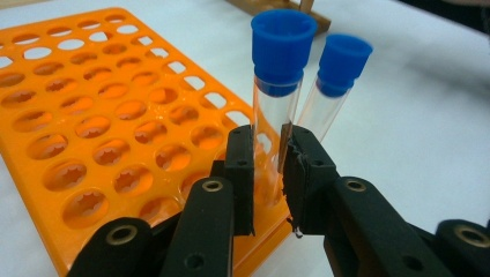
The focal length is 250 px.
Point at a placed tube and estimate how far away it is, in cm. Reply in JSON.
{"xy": [348, 51], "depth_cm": 8.6}
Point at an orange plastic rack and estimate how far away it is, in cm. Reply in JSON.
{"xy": [119, 117], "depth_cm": 14.7}
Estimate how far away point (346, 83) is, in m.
0.092
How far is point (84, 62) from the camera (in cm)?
17.8
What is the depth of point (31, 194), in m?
0.110
